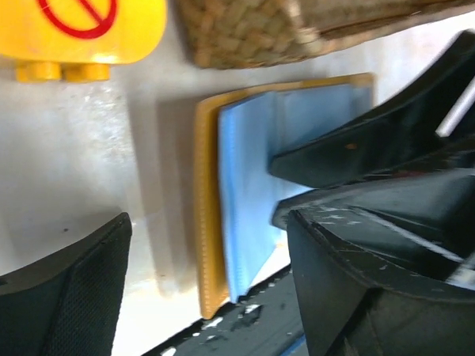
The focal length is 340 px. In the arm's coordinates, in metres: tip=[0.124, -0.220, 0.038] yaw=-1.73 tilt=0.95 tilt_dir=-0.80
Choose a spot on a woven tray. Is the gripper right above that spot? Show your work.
Woven tray: pixel (258, 24)
Where the gripper would land: (175, 206)
Error right in the picture: about 0.004 m
Error up in the picture: about 0.077 m
Picture right, in the arm's axes = (cos(yaw), sin(yaw)) = (cos(-1.73), sin(-1.73)) = (-0.159, -0.987)
Picture up, in the arm's axes = (-sin(yaw), cos(yaw)) = (0.987, -0.159)
Move = error right * picture right + error up * picture up = 0.004 * (-0.159, -0.987) + 0.077 * (0.987, -0.159) = (0.075, -0.016) m
Goal = tip + move = (0.124, -0.220) + (0.075, -0.016) = (0.199, -0.236) m
Distance to move = sqrt(0.075^2 + (-0.016)^2) = 0.077 m
Lined up (within 0.02 m)? 0.077 >= 0.02, so no
